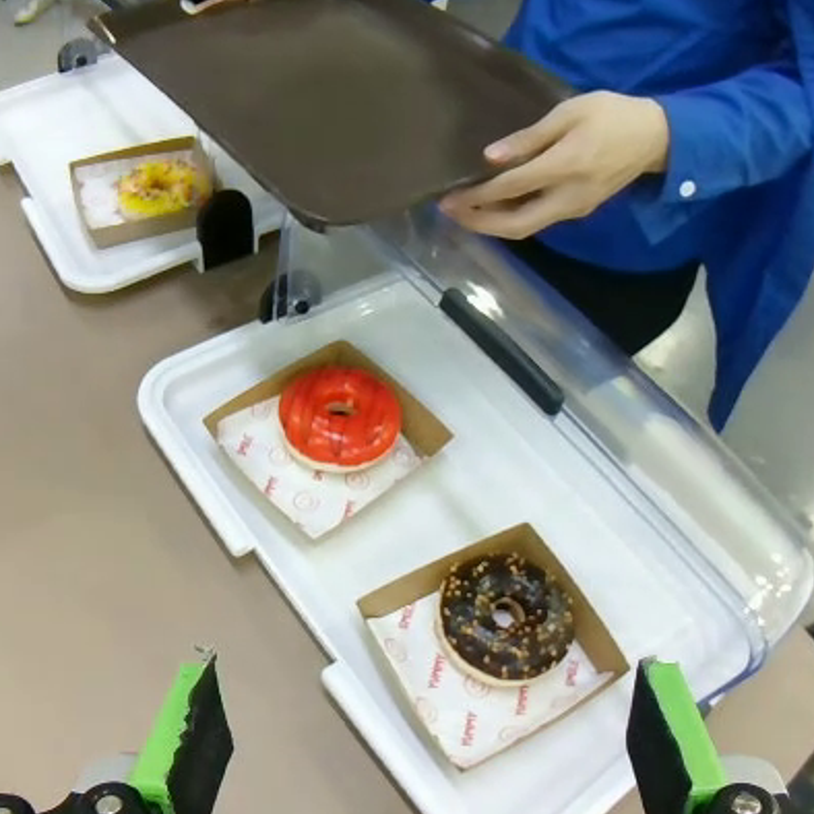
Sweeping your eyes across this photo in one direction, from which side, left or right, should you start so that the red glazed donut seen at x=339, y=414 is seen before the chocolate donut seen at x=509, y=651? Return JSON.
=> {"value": "left"}
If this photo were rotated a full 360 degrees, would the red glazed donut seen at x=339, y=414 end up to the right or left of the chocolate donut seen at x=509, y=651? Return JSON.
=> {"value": "left"}
